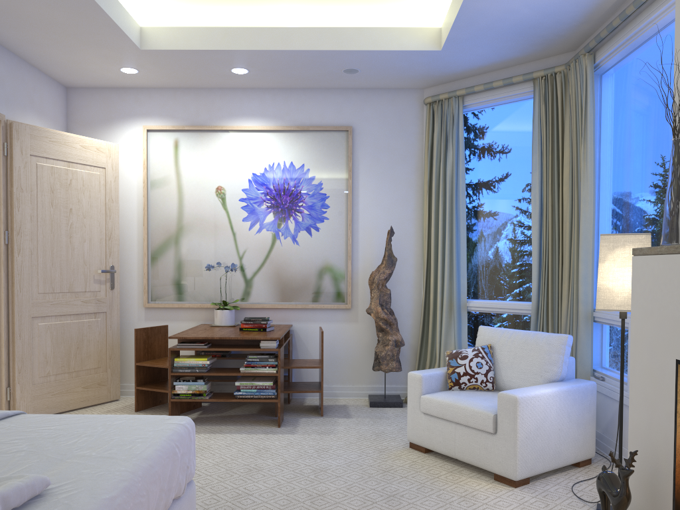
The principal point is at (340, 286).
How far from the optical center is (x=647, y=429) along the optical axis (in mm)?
1990

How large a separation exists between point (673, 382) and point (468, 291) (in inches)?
108

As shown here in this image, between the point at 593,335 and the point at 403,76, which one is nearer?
the point at 593,335

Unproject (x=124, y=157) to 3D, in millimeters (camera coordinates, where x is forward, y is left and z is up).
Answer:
(4753, 1742, 1042)

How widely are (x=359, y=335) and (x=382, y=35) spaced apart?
2.25 m

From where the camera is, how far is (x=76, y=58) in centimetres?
406

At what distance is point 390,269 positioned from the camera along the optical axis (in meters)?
4.54

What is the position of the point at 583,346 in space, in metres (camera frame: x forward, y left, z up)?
(3.60, -1.49, -0.37)

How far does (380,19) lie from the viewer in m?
3.97

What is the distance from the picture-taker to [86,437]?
6.08 ft

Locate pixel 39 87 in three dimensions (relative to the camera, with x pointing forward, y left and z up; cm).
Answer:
(432, 221, 146)

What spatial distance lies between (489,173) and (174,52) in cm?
239

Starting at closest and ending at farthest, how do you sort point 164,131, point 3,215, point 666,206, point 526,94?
point 666,206 < point 3,215 < point 526,94 < point 164,131

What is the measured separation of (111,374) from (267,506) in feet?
8.12

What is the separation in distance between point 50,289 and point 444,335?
2.89 meters

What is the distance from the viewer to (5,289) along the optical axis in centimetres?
390

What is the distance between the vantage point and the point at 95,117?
4.74 meters

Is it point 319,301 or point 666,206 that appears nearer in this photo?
point 666,206

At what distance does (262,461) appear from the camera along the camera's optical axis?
3205 millimetres

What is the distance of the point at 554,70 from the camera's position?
3892 millimetres

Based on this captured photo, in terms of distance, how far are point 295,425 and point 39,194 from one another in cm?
236

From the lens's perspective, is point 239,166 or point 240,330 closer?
point 240,330

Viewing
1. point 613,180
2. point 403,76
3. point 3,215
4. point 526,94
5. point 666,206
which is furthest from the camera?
point 403,76
